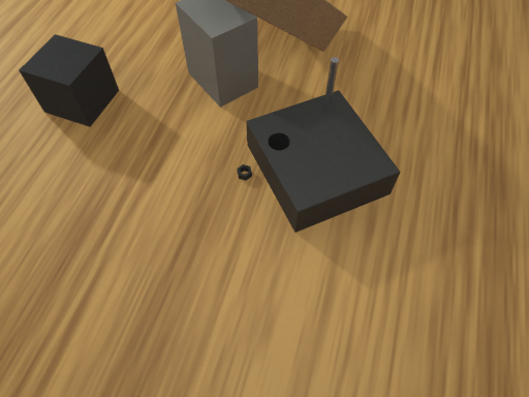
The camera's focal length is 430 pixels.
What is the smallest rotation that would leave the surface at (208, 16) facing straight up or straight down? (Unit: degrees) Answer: 0°
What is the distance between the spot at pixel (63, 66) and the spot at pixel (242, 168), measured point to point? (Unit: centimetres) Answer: 14.7 centimetres
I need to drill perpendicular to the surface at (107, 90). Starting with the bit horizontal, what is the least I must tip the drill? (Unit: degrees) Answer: 0°
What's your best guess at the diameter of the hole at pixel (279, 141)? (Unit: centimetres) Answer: 1.5 centimetres
